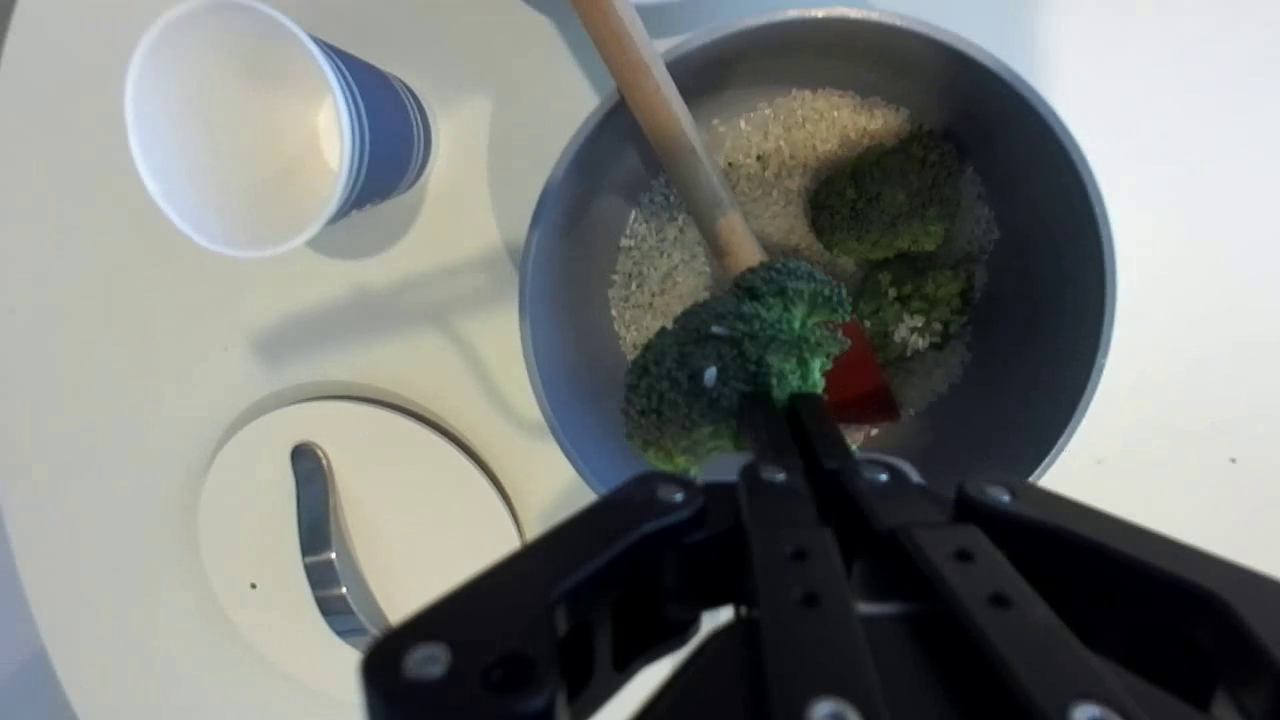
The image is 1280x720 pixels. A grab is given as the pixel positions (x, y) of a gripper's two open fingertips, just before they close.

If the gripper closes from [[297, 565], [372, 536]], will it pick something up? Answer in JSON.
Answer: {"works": true}

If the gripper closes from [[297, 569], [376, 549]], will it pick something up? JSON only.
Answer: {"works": true}

